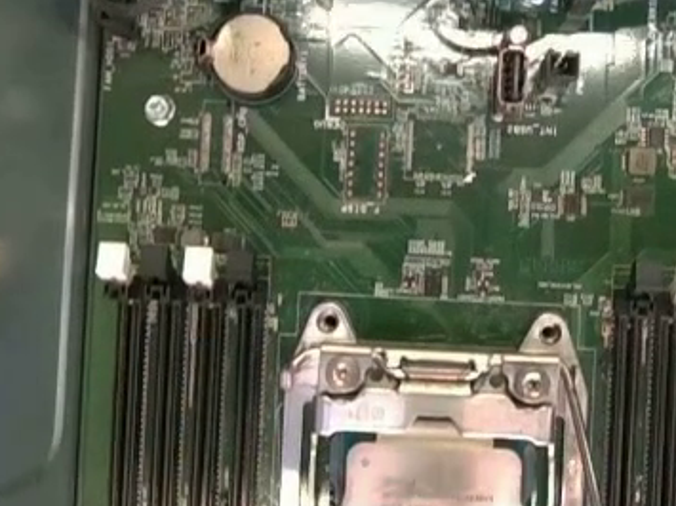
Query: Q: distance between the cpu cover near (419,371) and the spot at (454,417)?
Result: around 1.4 cm
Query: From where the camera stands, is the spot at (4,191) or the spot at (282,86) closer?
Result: the spot at (4,191)
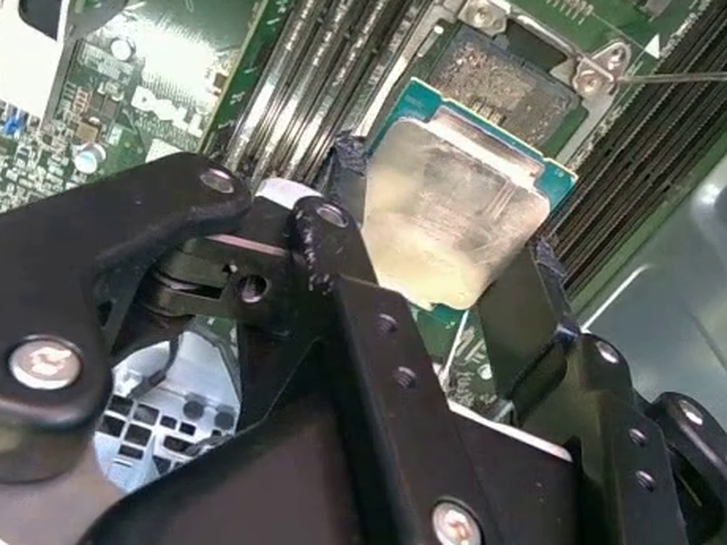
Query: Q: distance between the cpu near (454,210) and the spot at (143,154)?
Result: around 14.4 cm
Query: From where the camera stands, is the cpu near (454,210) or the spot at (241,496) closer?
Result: the spot at (241,496)
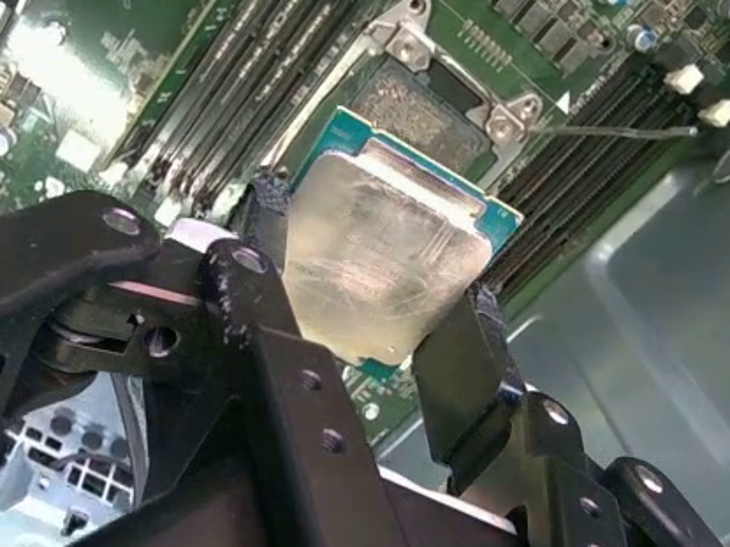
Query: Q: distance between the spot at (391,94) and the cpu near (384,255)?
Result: around 12.6 cm
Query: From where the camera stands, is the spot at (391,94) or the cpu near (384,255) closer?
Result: the cpu near (384,255)
